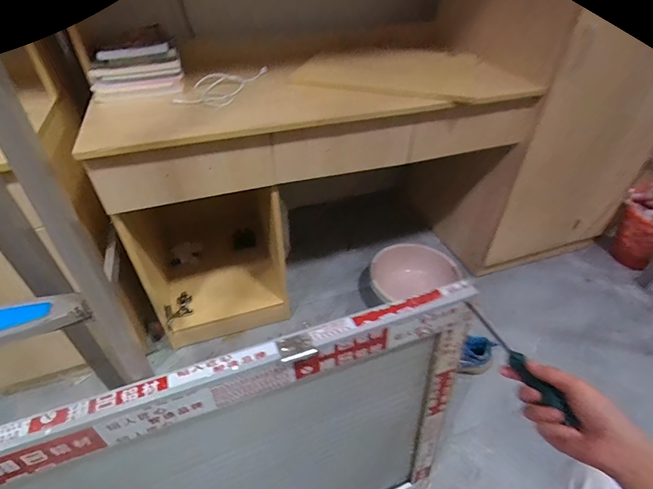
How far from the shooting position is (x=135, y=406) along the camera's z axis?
1.434 feet

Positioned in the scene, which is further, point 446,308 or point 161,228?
point 161,228

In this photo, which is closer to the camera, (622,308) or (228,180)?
(228,180)

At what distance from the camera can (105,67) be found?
91.1 centimetres

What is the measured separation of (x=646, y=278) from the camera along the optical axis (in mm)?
1282

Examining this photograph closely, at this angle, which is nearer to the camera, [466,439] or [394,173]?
[466,439]

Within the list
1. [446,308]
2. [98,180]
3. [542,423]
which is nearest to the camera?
[542,423]

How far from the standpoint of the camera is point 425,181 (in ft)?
4.785

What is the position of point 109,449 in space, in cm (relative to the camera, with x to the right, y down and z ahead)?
(-26.6, 25.3, 45.9)

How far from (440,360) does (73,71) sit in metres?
1.261

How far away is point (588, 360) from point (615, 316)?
216 millimetres

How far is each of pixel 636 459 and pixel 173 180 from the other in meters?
0.897

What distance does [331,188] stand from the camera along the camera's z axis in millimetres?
1773

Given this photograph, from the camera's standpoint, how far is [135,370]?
1207 millimetres

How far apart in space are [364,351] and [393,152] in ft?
1.922

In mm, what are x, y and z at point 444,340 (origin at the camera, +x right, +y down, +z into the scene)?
(190, 156, 603)

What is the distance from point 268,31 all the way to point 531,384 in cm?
130.2

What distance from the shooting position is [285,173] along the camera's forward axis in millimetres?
941

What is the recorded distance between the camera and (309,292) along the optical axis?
4.508ft

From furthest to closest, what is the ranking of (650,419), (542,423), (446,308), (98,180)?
(650,419)
(98,180)
(446,308)
(542,423)

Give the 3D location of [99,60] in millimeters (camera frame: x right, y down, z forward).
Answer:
(-551, -447, 908)

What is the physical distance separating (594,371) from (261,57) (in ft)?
5.017

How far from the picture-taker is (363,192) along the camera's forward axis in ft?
5.551
